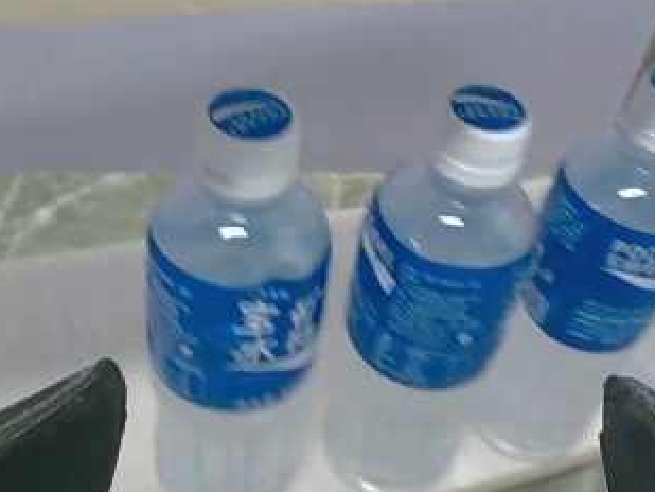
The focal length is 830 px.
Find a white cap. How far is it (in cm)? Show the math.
Position in the image: (484, 149)
Endpoints: (470, 187), (498, 89)
Size in the image = √((498 - 470)² + (187 - 89)²) = 102 px
Real size ≈ 3.3 cm
Distance = focal length × real size / size in the image = 830 × 3.3 / 102 = 26.9 cm
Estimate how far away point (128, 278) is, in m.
0.461
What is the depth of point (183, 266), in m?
0.260
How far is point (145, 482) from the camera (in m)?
0.384
